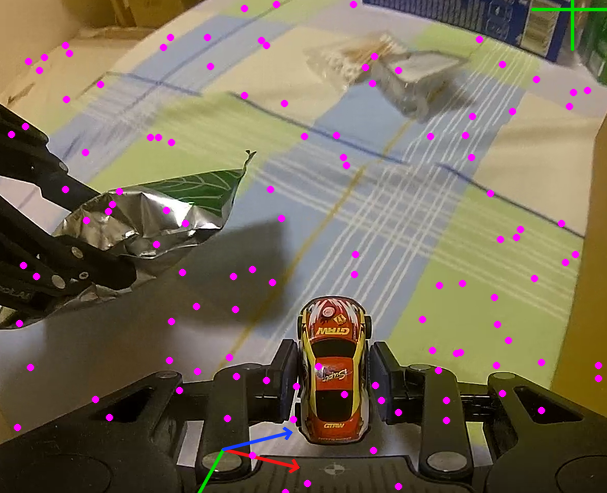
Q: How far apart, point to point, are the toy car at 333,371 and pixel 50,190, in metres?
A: 0.186 meters
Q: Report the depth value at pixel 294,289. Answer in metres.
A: 0.243 meters
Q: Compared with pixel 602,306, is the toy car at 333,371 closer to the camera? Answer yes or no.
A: yes
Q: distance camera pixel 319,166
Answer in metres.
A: 0.299 meters
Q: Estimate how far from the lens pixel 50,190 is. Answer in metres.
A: 0.189 meters
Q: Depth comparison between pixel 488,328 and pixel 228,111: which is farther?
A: pixel 228,111
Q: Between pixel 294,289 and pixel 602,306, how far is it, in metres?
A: 0.183 meters
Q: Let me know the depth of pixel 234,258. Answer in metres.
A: 0.261 meters
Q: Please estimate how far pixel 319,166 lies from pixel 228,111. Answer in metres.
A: 0.122 meters
